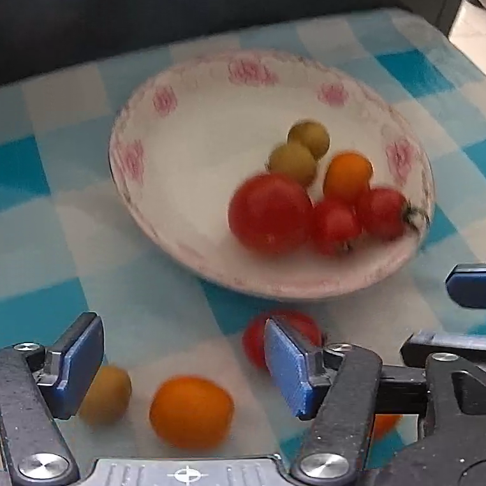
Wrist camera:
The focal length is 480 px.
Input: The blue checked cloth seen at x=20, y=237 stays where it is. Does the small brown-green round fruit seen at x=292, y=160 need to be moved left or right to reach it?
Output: left
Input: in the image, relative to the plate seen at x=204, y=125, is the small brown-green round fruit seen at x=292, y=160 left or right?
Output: right
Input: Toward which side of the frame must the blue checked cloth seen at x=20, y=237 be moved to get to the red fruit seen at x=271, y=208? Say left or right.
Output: right
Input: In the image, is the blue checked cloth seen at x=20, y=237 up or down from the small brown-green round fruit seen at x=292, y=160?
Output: down
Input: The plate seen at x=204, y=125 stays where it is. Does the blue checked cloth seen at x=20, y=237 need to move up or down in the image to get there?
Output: up
